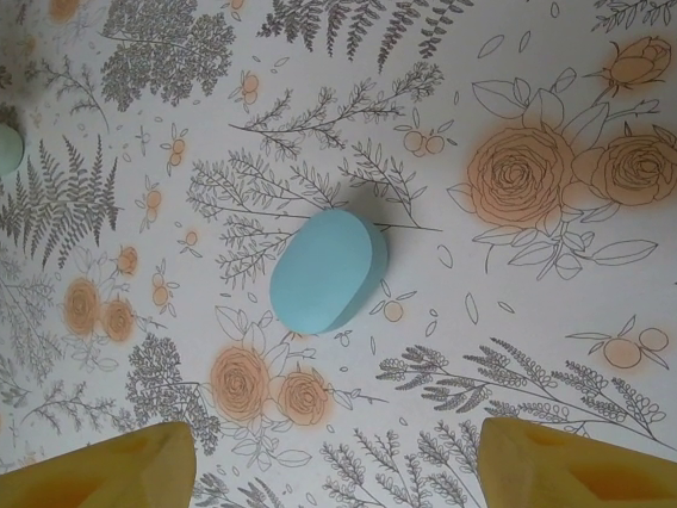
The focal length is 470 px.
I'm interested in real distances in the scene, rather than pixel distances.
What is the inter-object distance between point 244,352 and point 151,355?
73 millimetres

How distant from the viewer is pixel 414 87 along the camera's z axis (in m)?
0.215

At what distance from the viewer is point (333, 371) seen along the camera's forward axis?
223 mm

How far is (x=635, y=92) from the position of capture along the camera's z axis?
173 millimetres

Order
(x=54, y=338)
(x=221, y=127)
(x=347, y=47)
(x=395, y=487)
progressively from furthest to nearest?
(x=54, y=338) → (x=221, y=127) → (x=347, y=47) → (x=395, y=487)

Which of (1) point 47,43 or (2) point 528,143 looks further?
(1) point 47,43

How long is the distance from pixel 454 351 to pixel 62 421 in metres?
0.285

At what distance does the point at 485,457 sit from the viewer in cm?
9.1

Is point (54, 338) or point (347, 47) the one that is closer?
point (347, 47)

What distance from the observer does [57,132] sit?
348mm

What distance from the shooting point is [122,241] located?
0.304 meters

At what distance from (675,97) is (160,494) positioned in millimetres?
200

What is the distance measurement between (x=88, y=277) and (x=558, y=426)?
11.72 inches

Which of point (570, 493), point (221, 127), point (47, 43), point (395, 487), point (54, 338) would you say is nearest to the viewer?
point (570, 493)

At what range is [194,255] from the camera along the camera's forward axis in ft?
0.892

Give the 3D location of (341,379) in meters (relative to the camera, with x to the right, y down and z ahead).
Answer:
(0.001, 0.060, 0.221)

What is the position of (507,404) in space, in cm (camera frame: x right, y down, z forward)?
(6.8, 6.0, 18.5)

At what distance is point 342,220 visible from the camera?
0.652ft

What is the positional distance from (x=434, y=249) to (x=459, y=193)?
2.6cm

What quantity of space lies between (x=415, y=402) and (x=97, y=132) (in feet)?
0.921

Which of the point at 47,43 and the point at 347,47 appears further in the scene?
the point at 47,43

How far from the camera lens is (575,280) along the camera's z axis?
178mm

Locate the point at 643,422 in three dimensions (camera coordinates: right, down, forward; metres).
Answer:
(0.108, 0.060, 0.164)
